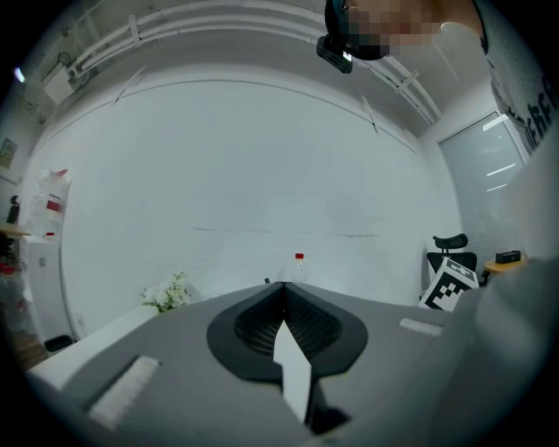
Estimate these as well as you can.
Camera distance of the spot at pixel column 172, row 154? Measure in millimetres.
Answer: 499 millimetres
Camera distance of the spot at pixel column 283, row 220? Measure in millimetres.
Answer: 586 millimetres
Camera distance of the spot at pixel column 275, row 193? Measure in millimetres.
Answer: 596 millimetres
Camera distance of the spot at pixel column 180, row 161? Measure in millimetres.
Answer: 506 millimetres
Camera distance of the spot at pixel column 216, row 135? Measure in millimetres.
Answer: 565 millimetres
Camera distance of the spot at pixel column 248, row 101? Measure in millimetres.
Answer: 643 millimetres
